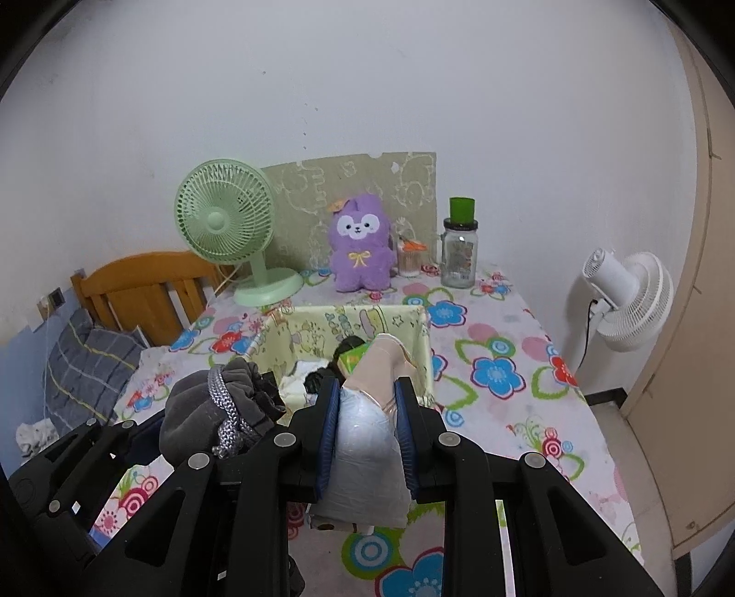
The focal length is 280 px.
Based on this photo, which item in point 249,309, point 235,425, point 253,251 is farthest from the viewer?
point 249,309

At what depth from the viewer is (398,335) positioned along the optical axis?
356 millimetres

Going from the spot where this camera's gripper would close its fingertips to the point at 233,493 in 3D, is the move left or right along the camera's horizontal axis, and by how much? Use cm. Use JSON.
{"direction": "left", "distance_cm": 3.9}

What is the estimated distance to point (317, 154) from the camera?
580mm

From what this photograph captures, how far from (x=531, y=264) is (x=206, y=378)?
2.598 feet

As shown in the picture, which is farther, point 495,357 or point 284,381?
point 495,357

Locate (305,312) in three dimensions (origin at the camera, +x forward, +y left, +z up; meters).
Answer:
(0.358, 0.077, 0.002)

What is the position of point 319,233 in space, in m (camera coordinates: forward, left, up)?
(0.684, 0.114, 0.201)

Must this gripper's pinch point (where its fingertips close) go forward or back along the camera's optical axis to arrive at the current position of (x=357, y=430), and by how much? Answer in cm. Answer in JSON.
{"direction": "back", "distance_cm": 3.2}

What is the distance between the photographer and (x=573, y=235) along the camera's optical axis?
2.010 ft

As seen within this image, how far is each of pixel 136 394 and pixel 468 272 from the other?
0.678m

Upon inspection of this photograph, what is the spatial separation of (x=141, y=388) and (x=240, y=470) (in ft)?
1.564

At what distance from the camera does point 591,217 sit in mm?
576

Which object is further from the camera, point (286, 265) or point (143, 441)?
point (286, 265)

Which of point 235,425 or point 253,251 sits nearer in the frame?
point 235,425

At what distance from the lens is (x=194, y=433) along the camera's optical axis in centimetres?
8.9

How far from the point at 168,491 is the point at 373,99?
2.287 ft

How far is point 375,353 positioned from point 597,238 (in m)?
0.866

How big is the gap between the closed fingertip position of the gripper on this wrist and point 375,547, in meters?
0.182

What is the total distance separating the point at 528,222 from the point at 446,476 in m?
0.737

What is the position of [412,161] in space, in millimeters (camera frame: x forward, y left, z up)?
(576, -109, 350)

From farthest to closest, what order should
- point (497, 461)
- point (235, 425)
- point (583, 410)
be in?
1. point (583, 410)
2. point (235, 425)
3. point (497, 461)

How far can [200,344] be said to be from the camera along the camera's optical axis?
479 mm

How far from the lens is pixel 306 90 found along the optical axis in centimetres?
49.0

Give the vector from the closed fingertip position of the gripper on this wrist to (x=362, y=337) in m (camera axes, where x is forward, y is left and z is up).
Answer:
(0.234, 0.005, 0.006)

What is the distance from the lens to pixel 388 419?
0.104 metres

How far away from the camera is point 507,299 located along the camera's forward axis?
523mm
